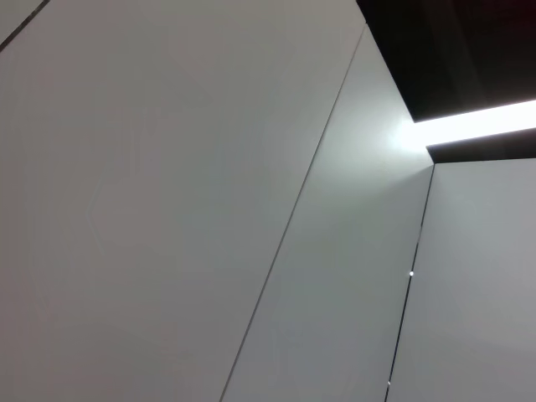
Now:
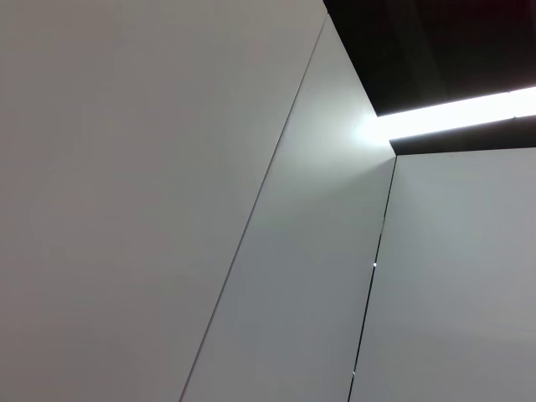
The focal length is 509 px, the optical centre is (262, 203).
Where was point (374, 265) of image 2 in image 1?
[411, 274]
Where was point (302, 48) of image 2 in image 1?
[341, 57]
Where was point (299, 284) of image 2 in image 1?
[336, 289]
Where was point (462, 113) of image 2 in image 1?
[503, 119]
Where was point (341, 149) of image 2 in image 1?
[378, 156]
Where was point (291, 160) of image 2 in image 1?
[329, 167]
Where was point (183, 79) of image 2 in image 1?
[227, 89]
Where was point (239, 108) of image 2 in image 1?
[280, 116]
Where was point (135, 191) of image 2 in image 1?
[181, 196]
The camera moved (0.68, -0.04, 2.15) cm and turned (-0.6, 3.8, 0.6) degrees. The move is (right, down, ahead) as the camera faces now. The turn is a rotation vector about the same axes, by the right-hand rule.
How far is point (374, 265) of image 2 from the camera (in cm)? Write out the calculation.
Same point in image 1: (411, 274)
Lens distortion: small
Without the rotation = (411, 274) rotated by (0.6, -3.8, -0.6) degrees = (376, 266)
Shift in x = 376 - 374 = 2 px, too small to triangulate
Depth by eye: about 113.7 cm
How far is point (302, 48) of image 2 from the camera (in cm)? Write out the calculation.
Same point in image 1: (341, 57)
Lens distortion: small
Without the rotation = (341, 57) rotated by (0.6, -3.8, -0.6) degrees = (305, 52)
Shift in y = 52 - 48 = 4 px, too small to triangulate
Depth by eye: about 87.7 cm
